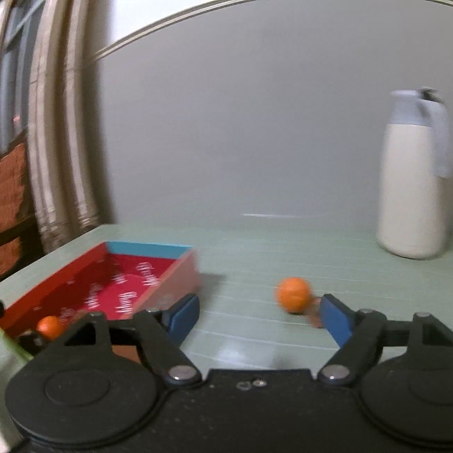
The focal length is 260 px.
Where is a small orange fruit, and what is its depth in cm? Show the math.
Location: (294, 296)
Endpoints: (276, 295), (312, 295)
Size in the image = 312 - 276 = 36 px
Physical size ≈ 4.0 cm
Distance from the camera = focal length × physical size / size in the image = 260 × 4.0 / 36 = 28.9 cm
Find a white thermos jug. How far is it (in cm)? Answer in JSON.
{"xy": [412, 228], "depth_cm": 35.6}
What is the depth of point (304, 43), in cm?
41.5
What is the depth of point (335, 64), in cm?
41.5
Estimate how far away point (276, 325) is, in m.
0.27
